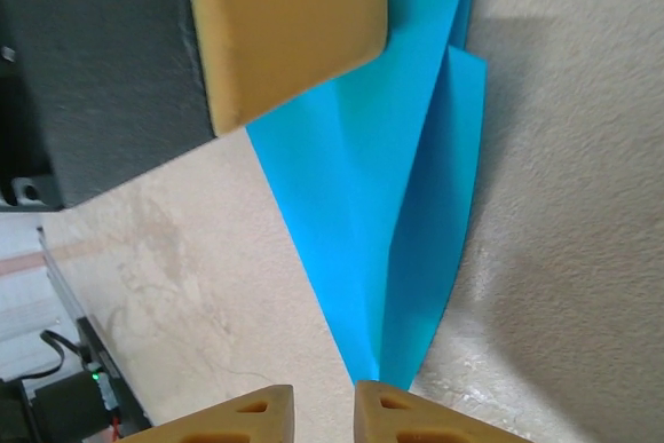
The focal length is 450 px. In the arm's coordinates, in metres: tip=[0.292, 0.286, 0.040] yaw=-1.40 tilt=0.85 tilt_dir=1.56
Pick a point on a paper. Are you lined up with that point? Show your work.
Paper: pixel (369, 157)
Where the gripper would land if lowered vertically: (411, 352)
Error right in the image ≈ -0.014 m
Error up in the image ≈ 0.046 m
Image right, in the arm's axes = (cos(yaw), sin(yaw)) = (cos(-1.40), sin(-1.40)) = (0.170, -0.985)
Image up, in the arm's axes = (-sin(yaw), cos(yaw)) = (0.985, 0.170)
Move = error right × image right + error up × image up = -0.014 × (0.170, -0.985) + 0.046 × (0.985, 0.170) = (0.043, 0.022) m
Target = tip + move = (0.292, 0.286) + (0.043, 0.022) = (0.335, 0.308) m
Length of the move = √(0.043² + 0.022²) = 0.048 m
Lined up (within 0.02 m)? 0.048 ≥ 0.02, so no
